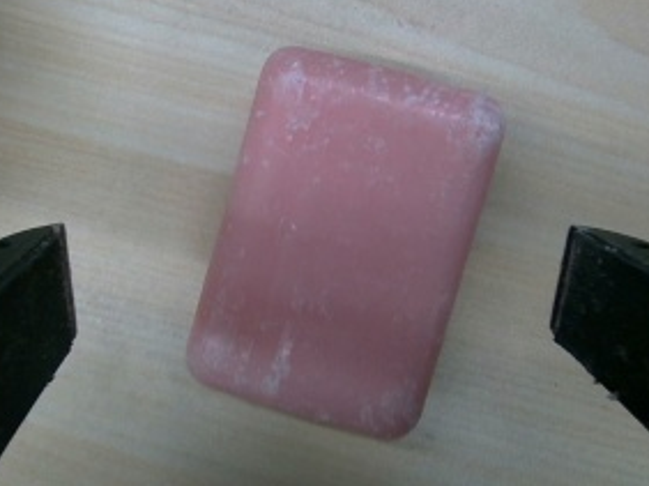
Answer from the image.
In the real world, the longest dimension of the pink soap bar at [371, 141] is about 7.4 cm.
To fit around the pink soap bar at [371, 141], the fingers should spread 4.9 cm.
